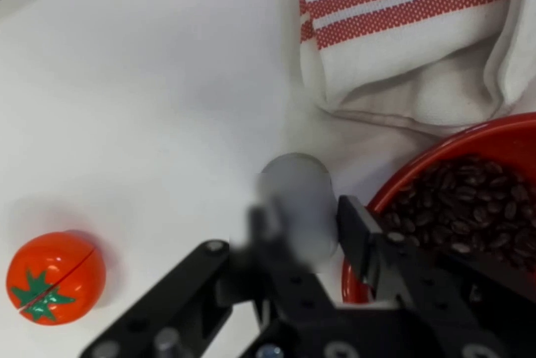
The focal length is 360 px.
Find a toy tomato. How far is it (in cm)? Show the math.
Pixel: (56, 278)
Opposite edges: (41, 235), (70, 322)
Apparent span = sqrt((70 - 41)^2 + (322 - 235)^2) = 92 px
True span ≈ 5.7 cm
Depth = focal length * true span / apparent span = 360 * 5.7 / 92 = 22.3 cm
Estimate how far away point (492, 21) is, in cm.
15.6
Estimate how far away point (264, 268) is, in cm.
11.1
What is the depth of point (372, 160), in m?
0.22
